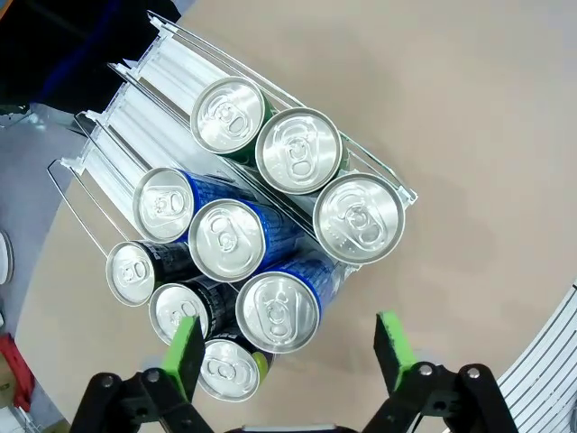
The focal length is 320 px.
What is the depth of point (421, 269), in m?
0.305
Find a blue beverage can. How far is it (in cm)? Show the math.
Position in the image: (281, 304)
Edge pixels: (250, 279), (321, 317)
Apparent size = √((321 − 250)² + (317 − 279)²) = 81 px
Physical size ≈ 4.8 cm
Depth = focal length × physical size ÷ apparent size = 320 × 4.8 ÷ 81 = 19.0 cm
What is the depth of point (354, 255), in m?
0.180
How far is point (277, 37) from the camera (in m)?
0.334
